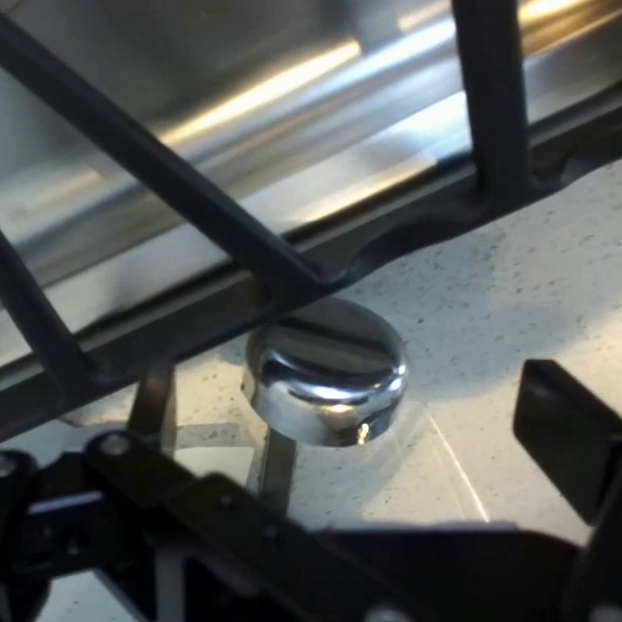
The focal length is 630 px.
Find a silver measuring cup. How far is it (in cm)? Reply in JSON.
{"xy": [326, 372], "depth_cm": 20.6}
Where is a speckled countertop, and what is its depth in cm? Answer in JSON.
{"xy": [547, 285], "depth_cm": 25.8}
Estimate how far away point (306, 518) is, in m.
0.34
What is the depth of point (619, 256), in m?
0.26
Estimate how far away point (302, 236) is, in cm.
19.6
